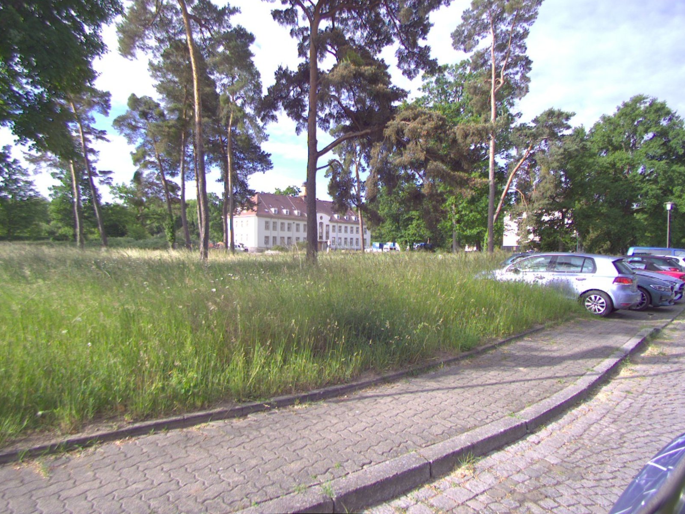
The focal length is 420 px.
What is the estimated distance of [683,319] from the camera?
33.9ft

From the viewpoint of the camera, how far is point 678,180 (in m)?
72.5

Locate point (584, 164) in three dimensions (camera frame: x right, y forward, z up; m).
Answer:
(36.02, 65.41, 13.36)

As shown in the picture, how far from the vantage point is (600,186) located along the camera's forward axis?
208 ft

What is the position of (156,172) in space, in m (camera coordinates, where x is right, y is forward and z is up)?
(-23.70, 52.56, 10.32)

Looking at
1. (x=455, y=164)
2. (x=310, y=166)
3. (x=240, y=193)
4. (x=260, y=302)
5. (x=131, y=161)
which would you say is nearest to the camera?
(x=260, y=302)

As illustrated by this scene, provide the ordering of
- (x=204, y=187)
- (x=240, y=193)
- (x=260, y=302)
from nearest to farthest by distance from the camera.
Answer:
(x=260, y=302)
(x=204, y=187)
(x=240, y=193)

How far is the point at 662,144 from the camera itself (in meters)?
67.5

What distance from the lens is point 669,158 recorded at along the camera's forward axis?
66696 mm

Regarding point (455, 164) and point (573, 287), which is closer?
point (573, 287)

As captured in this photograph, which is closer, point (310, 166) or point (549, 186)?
point (310, 166)

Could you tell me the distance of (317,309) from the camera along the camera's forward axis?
16.8 ft

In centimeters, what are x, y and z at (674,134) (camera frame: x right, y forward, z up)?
(5065, 6774, 1809)

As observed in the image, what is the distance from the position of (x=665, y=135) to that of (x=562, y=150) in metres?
29.2

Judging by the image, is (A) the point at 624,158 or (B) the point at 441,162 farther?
(A) the point at 624,158

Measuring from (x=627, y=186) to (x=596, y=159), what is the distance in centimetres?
1093

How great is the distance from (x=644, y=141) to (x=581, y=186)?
61.2 ft

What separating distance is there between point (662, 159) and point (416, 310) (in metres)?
78.5

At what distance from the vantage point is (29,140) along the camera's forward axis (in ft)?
52.5

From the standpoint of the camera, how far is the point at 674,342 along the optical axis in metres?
7.61

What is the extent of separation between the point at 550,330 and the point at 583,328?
76cm

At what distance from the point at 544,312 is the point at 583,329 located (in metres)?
0.71

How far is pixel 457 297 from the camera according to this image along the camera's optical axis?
23.0 ft
